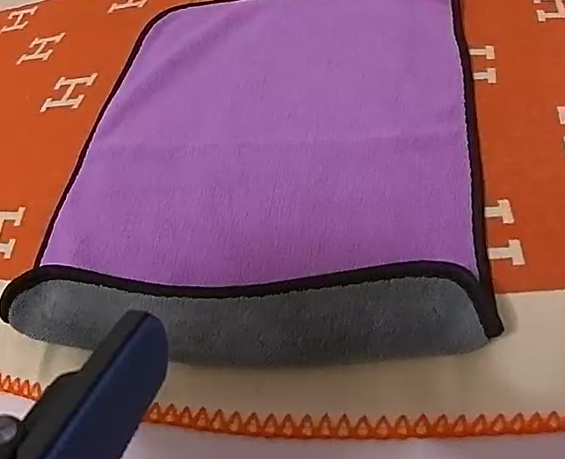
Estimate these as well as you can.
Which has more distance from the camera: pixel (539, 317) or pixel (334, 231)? pixel (334, 231)
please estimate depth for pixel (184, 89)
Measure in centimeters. 41.6
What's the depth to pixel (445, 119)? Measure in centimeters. 34.2
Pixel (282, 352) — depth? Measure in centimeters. 27.4
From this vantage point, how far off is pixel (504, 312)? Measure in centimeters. 26.7
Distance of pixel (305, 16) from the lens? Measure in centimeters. 43.7
